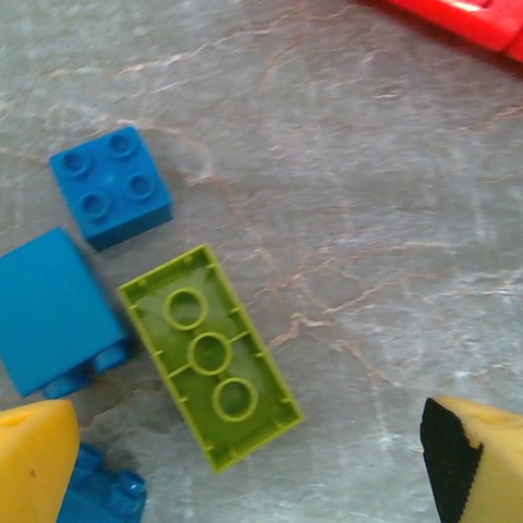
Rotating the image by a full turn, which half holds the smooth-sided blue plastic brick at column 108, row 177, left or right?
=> Left
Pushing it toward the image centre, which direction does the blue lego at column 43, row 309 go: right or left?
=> Right
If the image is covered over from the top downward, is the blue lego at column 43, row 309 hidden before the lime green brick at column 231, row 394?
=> Yes
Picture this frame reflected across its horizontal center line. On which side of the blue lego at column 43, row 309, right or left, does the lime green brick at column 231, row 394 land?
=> Right
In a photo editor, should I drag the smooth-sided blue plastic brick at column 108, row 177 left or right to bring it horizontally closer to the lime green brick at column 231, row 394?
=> Right
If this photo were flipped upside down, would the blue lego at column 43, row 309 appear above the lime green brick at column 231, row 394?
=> No
